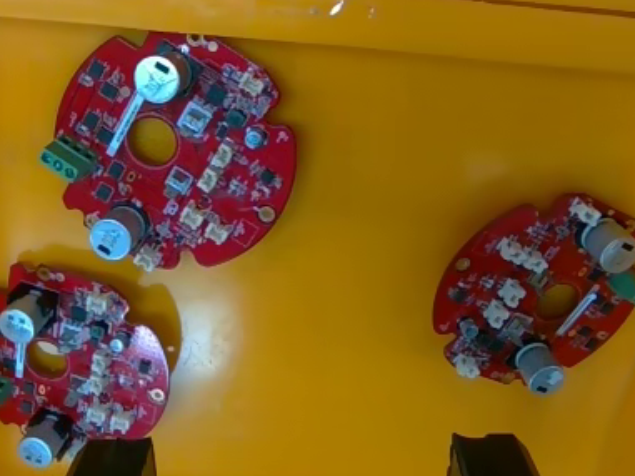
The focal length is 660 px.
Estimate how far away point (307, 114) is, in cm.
24.5
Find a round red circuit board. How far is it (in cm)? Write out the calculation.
Position in the image: (477, 300)
Opposite edges: (450, 360), (630, 216)
Size in the image = sqrt((630 - 450)^2 + (360 - 216)^2) = 231 px
Real size ≈ 9.3 cm
Depth = focal length * real size / size in the image = 660 * 9.3 / 231 = 26.6 cm
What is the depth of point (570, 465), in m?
0.314
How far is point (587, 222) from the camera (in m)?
0.247
